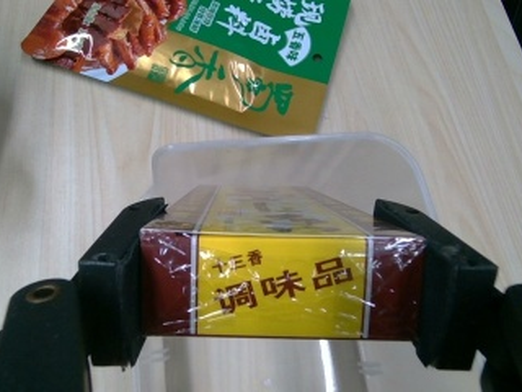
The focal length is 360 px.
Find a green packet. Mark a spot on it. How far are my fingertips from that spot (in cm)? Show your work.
Where the fingertips would meet: at (261, 216), depth: about 11.2 cm
Green packet: at (227, 57), depth: about 27.8 cm
Forward = object depth - fingertip depth = 27.8 - 11.2 = 16.6 cm
Right of the fingertips: about -1.3 cm
Down from the fingertips: about -11.5 cm
Total distance = sqrt(forward^2 + right^2 + down^2) = sqrt(16.6^2 + (-1.3)^2 + (-11.5)^2) = 20.2 cm
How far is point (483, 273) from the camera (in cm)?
6.3
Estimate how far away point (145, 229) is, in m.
0.069
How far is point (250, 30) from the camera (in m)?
0.289
